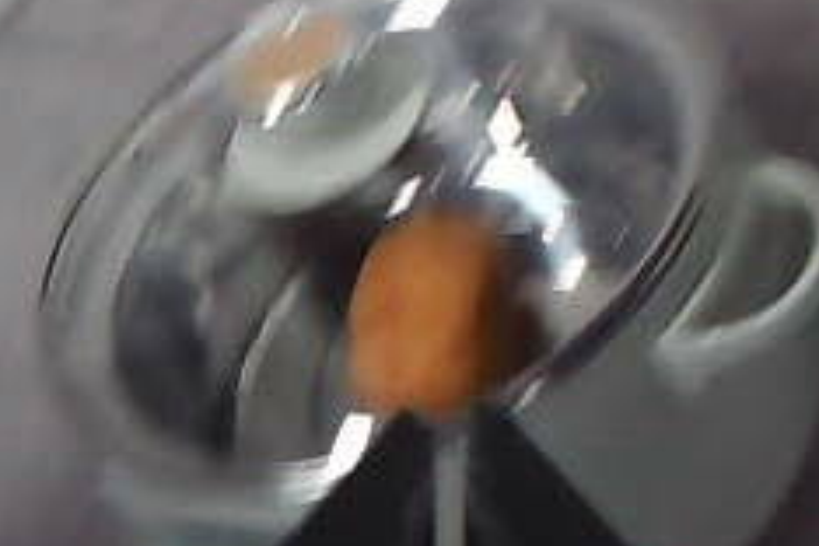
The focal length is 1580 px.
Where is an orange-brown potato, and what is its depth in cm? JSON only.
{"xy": [439, 330], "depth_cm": 50.6}
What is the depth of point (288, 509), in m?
0.427
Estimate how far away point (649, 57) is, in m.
0.518
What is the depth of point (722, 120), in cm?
46.9
